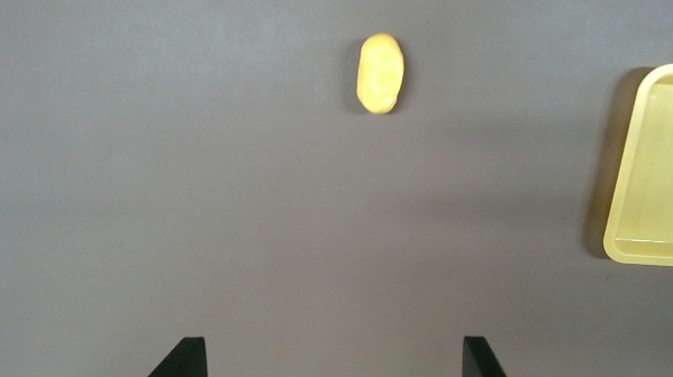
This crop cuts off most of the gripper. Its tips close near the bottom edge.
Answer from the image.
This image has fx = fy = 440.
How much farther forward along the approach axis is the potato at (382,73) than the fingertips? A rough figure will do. roughly 35 centimeters
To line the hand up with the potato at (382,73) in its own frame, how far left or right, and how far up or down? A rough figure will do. right by 3 centimeters / up by 18 centimeters
